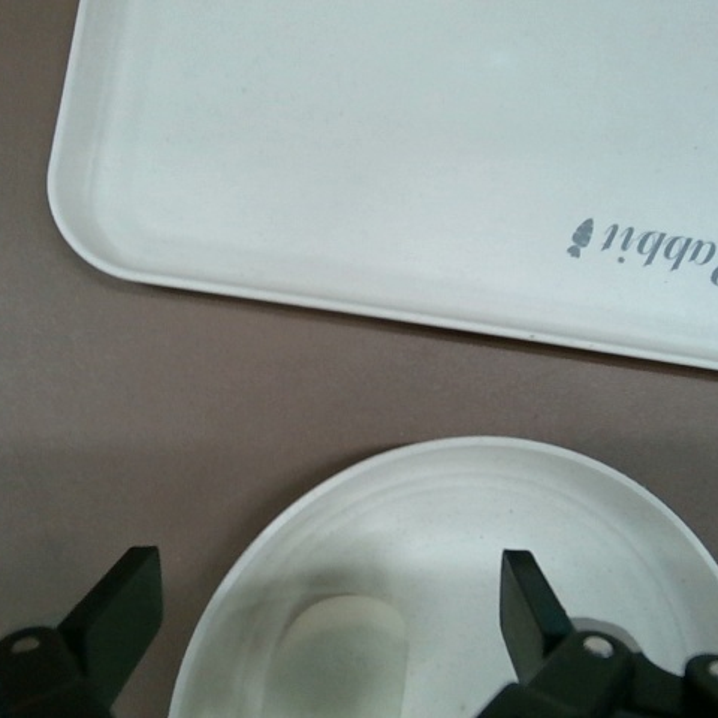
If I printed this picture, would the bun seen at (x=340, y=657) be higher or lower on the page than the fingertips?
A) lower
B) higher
A
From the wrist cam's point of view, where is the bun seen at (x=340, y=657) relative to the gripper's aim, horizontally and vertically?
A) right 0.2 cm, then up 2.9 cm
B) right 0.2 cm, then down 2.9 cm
B
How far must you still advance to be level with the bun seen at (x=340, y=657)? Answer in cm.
1.1 cm
